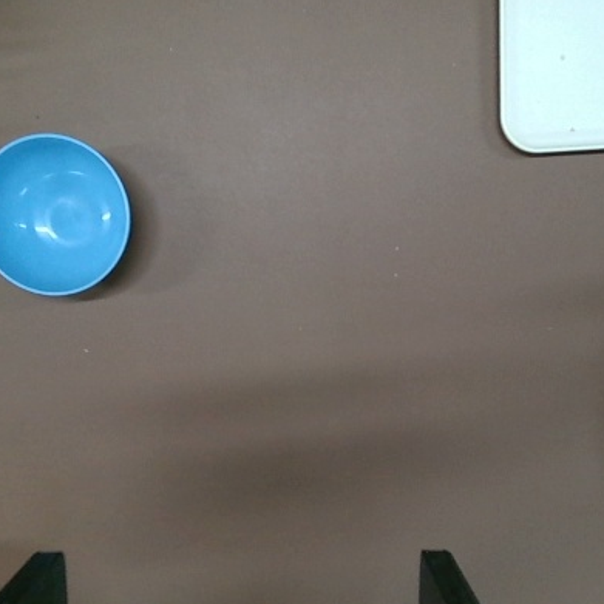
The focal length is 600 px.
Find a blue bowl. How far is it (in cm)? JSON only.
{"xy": [50, 200], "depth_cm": 54.1}
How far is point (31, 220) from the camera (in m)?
0.54
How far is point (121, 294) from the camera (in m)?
0.57
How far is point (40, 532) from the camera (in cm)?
60.6
